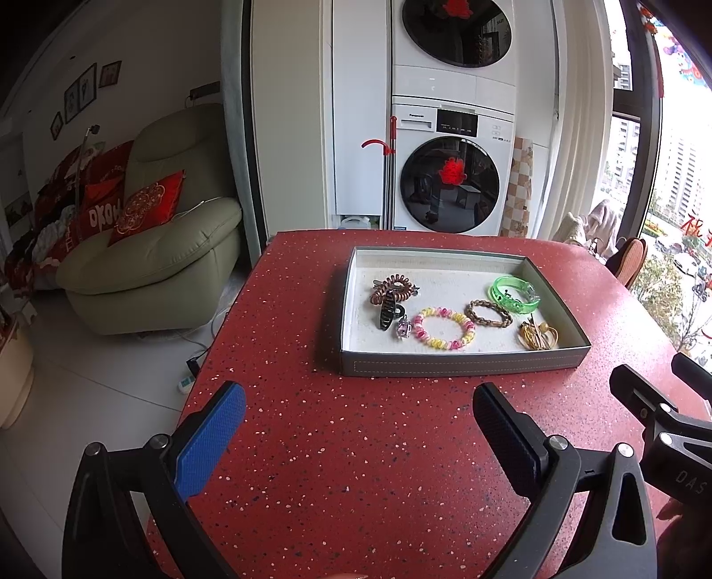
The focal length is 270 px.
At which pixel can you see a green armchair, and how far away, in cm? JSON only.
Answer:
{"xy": [151, 250], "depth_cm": 73.6}

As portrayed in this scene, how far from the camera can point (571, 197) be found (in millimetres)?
912

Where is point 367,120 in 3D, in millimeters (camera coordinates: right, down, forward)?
(37, -825, 1038)

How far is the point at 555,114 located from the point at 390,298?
162.8 centimetres

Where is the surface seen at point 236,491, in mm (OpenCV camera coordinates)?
(-100, 153, 170)

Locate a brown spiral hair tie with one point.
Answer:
(394, 288)

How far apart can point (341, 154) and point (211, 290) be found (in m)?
0.83

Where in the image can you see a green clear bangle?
(514, 294)

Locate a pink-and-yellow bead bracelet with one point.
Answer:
(444, 328)

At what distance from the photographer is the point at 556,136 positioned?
102.7 centimetres

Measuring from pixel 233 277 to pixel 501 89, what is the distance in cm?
154.3

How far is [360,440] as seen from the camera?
0.696ft

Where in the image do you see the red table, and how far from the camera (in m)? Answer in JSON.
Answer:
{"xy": [356, 446], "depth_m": 0.208}

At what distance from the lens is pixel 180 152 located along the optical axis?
1.07m

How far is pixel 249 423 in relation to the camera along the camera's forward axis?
0.22 metres

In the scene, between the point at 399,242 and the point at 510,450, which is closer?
the point at 510,450

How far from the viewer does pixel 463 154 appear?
1068 mm

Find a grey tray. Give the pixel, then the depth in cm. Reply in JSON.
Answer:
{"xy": [463, 366], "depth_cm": 24.9}

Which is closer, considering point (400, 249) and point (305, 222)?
point (400, 249)

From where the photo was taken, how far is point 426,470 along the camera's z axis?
187mm

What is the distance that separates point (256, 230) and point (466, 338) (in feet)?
3.38

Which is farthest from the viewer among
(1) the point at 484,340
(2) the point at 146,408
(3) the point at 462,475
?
(2) the point at 146,408

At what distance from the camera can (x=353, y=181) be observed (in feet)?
4.04
